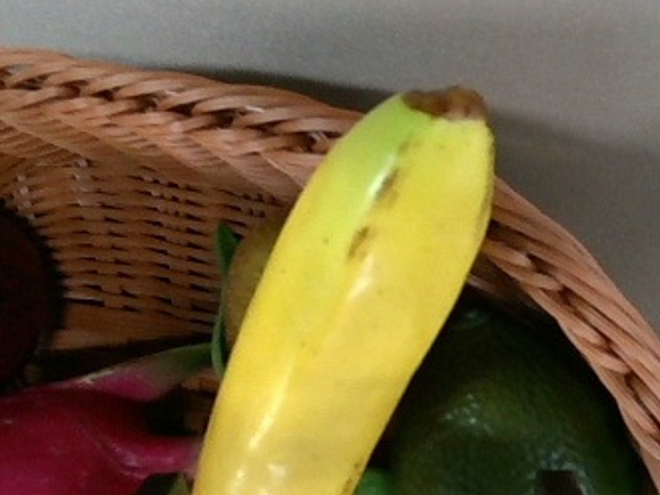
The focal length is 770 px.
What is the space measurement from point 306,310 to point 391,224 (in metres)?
0.026

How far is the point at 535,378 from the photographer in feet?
0.616

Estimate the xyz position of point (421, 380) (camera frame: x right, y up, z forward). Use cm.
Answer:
(2.4, -3.4, 19.8)

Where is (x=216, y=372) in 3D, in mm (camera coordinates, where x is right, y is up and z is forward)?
(-37, -41, 262)

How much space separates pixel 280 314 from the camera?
0.161 metres

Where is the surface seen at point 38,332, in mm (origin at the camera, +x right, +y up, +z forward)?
(-108, -31, 303)

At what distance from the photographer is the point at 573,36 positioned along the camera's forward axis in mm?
215

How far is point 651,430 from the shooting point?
16.6cm

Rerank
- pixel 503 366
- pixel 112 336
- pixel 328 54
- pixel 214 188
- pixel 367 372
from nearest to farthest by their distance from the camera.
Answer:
pixel 367 372
pixel 503 366
pixel 328 54
pixel 214 188
pixel 112 336

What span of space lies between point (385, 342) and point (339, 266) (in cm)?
2.0

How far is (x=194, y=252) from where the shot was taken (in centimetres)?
28.5

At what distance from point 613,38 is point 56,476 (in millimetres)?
206

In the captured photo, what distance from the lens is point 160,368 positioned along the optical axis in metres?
0.277

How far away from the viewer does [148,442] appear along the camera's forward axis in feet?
0.824

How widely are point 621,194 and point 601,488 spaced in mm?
87

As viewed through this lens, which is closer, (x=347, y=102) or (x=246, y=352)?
(x=246, y=352)

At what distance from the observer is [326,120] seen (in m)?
0.187

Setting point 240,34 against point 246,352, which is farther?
point 240,34

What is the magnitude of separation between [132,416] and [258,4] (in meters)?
0.141

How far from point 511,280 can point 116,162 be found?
5.98 inches

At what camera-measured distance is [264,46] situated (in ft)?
0.845

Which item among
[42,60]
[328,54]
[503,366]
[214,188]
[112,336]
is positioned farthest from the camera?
[112,336]

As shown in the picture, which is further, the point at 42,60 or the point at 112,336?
the point at 112,336
